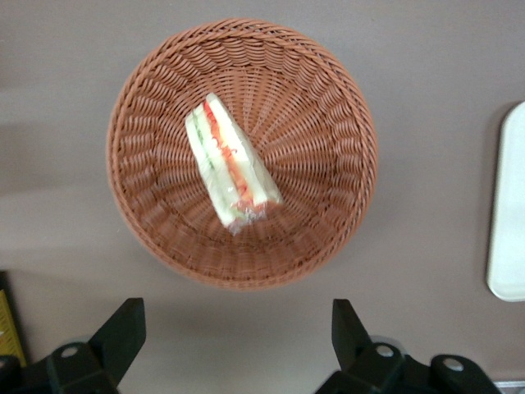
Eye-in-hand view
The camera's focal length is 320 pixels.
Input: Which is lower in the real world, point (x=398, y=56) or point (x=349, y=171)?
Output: Point (x=398, y=56).
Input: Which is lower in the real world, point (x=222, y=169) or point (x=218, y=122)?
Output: Point (x=218, y=122).
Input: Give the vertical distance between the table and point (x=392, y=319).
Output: 0.00 meters.
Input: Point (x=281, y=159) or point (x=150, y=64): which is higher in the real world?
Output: Point (x=150, y=64).
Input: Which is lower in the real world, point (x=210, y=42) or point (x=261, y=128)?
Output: Point (x=261, y=128).
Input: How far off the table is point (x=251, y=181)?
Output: 0.12 meters.
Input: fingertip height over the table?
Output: 0.25 meters.
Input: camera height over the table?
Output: 0.39 meters.
